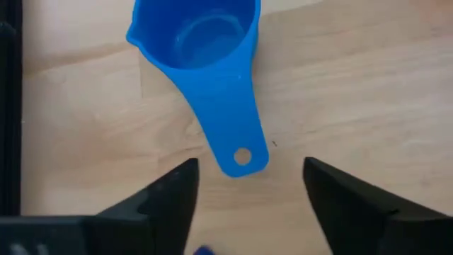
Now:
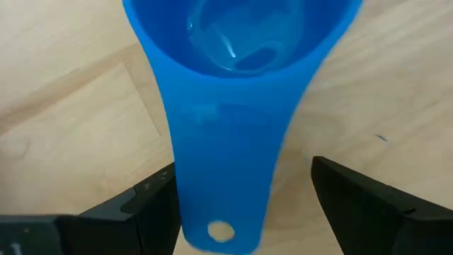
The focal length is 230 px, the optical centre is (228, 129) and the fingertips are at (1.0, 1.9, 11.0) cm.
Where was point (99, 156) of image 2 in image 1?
[101, 99]
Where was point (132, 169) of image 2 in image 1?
[117, 113]
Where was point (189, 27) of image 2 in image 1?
[176, 41]
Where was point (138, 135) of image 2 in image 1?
[128, 94]
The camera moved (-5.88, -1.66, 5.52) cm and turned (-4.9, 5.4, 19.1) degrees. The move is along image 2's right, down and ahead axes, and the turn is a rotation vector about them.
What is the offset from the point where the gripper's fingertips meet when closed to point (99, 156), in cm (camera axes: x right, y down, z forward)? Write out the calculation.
Match in image 1: (101, 99)
Lens distortion: small
Without the rotation = (101, 99) rotated by (4.9, -5.4, -19.1) degrees = (64, 127)
Parallax in x = 64 - 99 = -35 px
Pixels from centre = 64 - 228 = -164 px
Depth = (focal length * move right - pixels from centre * move ahead) / parallax = (230 * (-5.88) - (-164) * 5.52) / (-35) = (-1352.4 - (-905.28)) / (-35) = -447.12 / (-35) = 12.8 cm
Right of the camera = (x - centre x) * depth / focal length = (99 - 228) * 12.8 / 230 = -7.2 cm
Down from the camera = (y - centre y) * depth / focal length = (156 - 129) * 12.8 / 230 = 1.5 cm
Offset = (right, down, depth) - fingertips = (-7.2, 1.5, 12.8) - (1.0, 1.9, 11.0) = (-8.2, -0.4, 1.8) cm
Would closing now pinch that exact spot? no
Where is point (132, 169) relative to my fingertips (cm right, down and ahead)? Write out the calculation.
Match in image 1: (117, 113)
Lens distortion: small
Without the rotation = (117, 113) rotated by (4.9, -5.4, -19.1) degrees = (87, 135)
Parallax in x = 87 - 132 = -45 px
Pixels from centre = 87 - 228 = -141 px
Depth = (focal length * move right - pixels from centre * move ahead) / parallax = (230 * (-5.88) - (-141) * 5.52) / (-45) = (-1352.4 - (-778.32)) / (-45) = -574.08 / (-45) = 12.8 cm
Right of the camera = (x - centre x) * depth / focal length = (132 - 228) * 12.8 / 230 = -5.3 cm
Down from the camera = (y - centre y) * depth / focal length = (169 - 129) * 12.8 / 230 = 2.2 cm
Offset = (right, down, depth) - fingertips = (-5.3, 2.2, 12.8) - (1.0, 1.9, 11.0) = (-6.3, 0.3, 1.8) cm
Would closing now pinch that exact spot? no
